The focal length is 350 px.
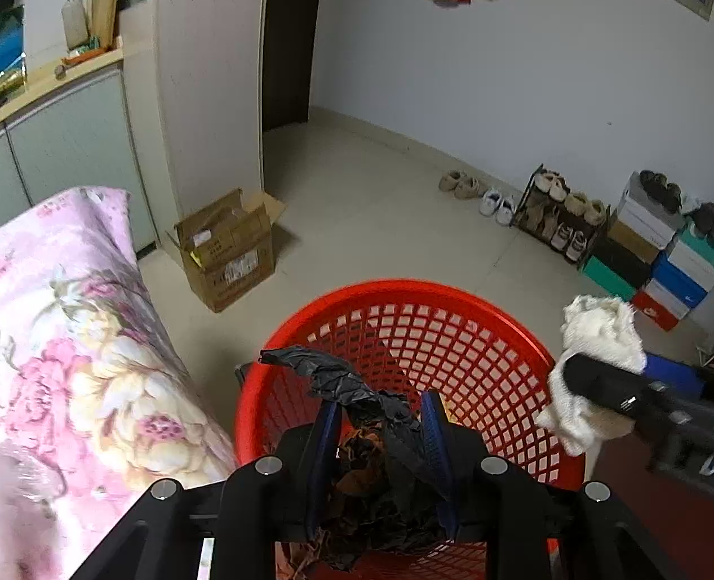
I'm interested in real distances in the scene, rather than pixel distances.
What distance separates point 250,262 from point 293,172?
786 mm

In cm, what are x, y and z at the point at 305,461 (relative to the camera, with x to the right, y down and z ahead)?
(-1.3, 4.1, 7.6)

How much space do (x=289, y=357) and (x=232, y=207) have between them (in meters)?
1.00

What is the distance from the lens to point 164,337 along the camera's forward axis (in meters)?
0.23

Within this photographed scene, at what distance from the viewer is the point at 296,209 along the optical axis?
1411 mm

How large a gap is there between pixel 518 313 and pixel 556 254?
519 millimetres

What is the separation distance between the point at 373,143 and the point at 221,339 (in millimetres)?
1495

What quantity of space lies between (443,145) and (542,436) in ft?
6.09

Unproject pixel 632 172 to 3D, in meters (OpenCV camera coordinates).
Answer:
(1.251, -0.581, 1.161)

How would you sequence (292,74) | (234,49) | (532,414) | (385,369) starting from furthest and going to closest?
(292,74) > (234,49) > (385,369) > (532,414)

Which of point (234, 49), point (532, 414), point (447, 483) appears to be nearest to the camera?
point (447, 483)

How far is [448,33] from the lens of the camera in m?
1.35

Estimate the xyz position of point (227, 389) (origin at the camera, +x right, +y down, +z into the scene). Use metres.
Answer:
(-0.350, 0.260, 0.858)

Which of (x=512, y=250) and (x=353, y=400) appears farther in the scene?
(x=512, y=250)

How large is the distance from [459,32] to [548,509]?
1.88m

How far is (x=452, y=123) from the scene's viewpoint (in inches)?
65.46

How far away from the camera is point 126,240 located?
0.970 ft

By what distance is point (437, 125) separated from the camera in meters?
1.73

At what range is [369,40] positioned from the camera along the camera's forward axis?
1.61 m

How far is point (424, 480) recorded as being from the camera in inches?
2.94

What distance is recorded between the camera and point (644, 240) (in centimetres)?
111.1

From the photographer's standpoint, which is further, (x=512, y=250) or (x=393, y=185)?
(x=393, y=185)

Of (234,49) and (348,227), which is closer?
(234,49)
